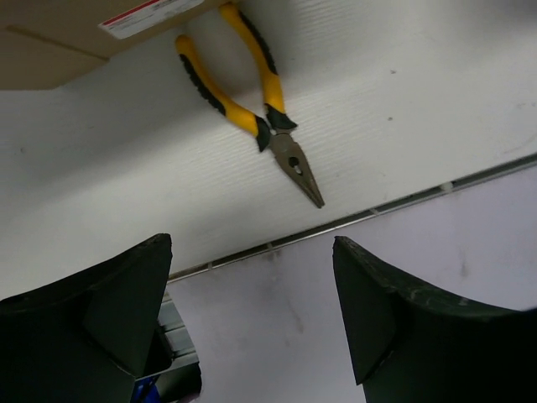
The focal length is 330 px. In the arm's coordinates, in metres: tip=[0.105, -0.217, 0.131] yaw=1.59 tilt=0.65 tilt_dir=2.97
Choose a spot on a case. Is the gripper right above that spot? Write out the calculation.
Case: at (50, 42)
Spot straight below the gripper: (235, 188)
Gap right in the image ≈ -0.086 m
Gap up in the image ≈ 0.088 m
Image right, in the arm's axes = (cos(yaw), sin(yaw)) = (cos(1.59), sin(1.59)) = (-0.019, 1.000)
Image up, in the arm's axes = (-sin(yaw), cos(yaw)) = (-1.000, -0.019)
Move = gap right × image right + gap up × image up = -0.086 × (-0.019, 1.000) + 0.088 × (-1.000, -0.019) = (-0.086, -0.088) m
Target = tip + move = (0.105, -0.217) + (-0.086, -0.088) = (0.019, -0.305) m
Length of the move = √((-0.086)² + (-0.088)²) = 0.123 m
Lined up (within 0.02 m)? 0.123 ≥ 0.02, so no
